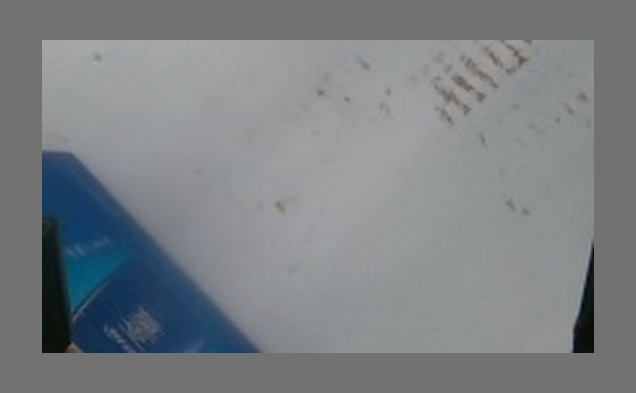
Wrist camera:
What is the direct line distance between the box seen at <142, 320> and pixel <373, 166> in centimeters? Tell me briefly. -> Roughly 17.2 cm.
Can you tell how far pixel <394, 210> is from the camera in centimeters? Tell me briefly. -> I'd say 36.6 cm.
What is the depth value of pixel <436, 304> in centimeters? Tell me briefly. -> I'd estimate 37.0 cm.
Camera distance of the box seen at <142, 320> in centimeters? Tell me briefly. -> Somewhere near 27.6 cm.
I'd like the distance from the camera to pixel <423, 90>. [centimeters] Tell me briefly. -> Roughly 36.0 cm from the viewpoint.
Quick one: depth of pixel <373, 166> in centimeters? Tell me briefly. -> About 36.4 cm.
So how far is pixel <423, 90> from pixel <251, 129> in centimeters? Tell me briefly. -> I get 11.0 cm.
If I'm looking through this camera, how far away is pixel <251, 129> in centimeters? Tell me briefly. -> Looks like 36.3 cm.
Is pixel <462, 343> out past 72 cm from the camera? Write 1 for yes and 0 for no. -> 0
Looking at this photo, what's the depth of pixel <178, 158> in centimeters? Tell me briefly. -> 36.5 cm, roughly.
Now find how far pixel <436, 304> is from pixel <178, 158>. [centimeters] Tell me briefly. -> Around 19.2 cm.
